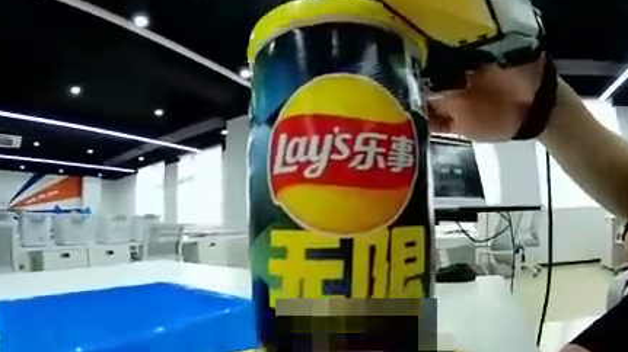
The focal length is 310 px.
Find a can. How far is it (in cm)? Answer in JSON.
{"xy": [341, 213], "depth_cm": 8.3}
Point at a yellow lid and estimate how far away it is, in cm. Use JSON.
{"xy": [328, 9], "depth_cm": 8.3}
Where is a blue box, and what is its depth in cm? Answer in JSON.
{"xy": [124, 351], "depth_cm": 13.0}
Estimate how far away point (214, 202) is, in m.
4.995
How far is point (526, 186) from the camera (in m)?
4.000
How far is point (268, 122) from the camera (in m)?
0.087
